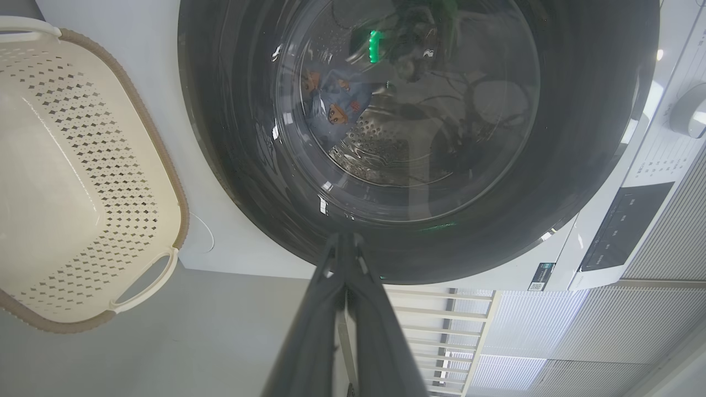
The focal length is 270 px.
**Question:** Could you tell me how far apart pixel (265, 15) and pixel (470, 234) really are?
**Answer:** 0.345 metres

**Question:** Determine whether pixel (249, 109) is located at a distance greater than 0.14 metres from the camera. Answer yes or no.
**Answer:** Yes

**Question:** What's the straight distance from pixel (478, 164) over to pixel (153, 102)?
**Answer:** 0.428 metres

**Question:** What distance separates pixel (408, 247) from the camera?
**Answer:** 0.379 metres

**Question:** Can you see whether pixel (153, 102) or pixel (265, 15) is farther from the camera?
**Answer:** Pixel (153, 102)

**Question:** Pixel (470, 234): less than 0.16 metres from camera? Answer yes or no.
**Answer:** No

**Question:** What distance separates pixel (478, 164) from the camera?
**Answer:** 0.332 metres

